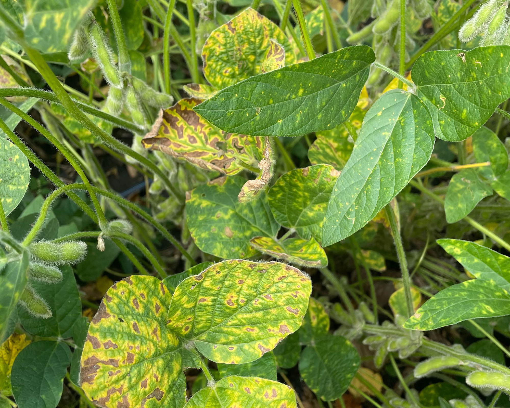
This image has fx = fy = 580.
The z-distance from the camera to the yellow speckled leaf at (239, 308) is 34.3 cm.
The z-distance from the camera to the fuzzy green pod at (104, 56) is 35.9 cm.
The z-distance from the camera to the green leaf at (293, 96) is 30.9 cm.
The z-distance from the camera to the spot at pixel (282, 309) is 33.7 cm.
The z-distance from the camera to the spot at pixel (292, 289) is 33.6 cm.
